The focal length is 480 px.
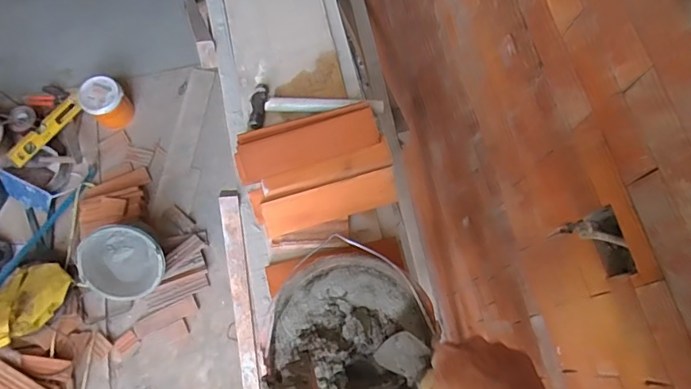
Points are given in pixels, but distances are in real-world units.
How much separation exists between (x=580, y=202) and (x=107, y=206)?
1593 millimetres

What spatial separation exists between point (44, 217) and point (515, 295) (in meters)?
1.712

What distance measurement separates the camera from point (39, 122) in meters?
1.828

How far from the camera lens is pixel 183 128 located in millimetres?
1982

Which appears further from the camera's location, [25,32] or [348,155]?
[25,32]

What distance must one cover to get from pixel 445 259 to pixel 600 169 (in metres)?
0.927

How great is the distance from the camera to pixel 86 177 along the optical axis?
6.160 feet

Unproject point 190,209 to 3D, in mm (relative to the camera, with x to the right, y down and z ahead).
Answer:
(-595, 59, 1857)

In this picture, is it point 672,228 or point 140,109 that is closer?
point 672,228

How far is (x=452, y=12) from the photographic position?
109.3cm

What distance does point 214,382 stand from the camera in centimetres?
174.0

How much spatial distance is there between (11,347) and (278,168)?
1.400 meters

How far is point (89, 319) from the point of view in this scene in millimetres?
1736

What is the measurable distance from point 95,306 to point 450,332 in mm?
1264

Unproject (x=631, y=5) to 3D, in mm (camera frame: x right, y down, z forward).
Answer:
(324, -215, 550)

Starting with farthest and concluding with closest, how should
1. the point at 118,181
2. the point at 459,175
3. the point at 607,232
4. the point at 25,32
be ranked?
the point at 25,32 > the point at 118,181 > the point at 459,175 > the point at 607,232

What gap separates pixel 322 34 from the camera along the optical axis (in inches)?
38.87

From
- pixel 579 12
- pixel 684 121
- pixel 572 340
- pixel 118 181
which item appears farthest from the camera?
pixel 118 181

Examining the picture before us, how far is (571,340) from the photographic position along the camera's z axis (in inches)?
33.37

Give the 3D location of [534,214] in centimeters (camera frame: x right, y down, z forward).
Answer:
(34.7, 3.7, 89.1)

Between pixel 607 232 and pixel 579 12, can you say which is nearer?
pixel 579 12

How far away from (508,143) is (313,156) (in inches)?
15.55

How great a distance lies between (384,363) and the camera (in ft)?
2.158
